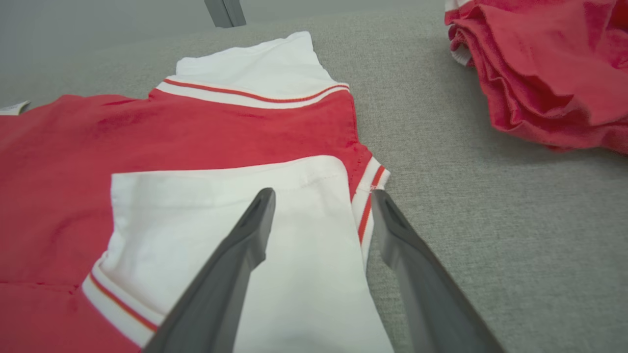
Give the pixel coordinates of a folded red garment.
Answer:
[540, 73]

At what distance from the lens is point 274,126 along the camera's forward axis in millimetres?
170

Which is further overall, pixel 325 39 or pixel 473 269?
pixel 325 39

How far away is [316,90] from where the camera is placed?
185 mm

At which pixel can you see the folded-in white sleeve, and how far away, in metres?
(196, 206), 0.137 metres

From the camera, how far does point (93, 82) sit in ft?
0.826

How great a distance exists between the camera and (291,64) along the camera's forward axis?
0.701ft

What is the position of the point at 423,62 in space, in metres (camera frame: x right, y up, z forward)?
(0.095, 0.099, 0.208)

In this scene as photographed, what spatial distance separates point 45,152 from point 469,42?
0.331m

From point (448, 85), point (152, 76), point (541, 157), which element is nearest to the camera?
point (541, 157)

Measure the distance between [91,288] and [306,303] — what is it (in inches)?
4.20

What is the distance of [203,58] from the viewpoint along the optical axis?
23.9 cm

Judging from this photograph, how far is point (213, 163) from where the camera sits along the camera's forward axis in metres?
0.159

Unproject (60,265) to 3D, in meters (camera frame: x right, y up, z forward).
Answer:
(-0.157, -0.055, 0.142)

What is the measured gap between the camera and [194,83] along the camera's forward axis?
195 millimetres

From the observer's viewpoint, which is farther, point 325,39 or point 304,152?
point 325,39

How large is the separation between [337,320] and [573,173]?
0.551ft

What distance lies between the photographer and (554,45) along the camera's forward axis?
0.136 m
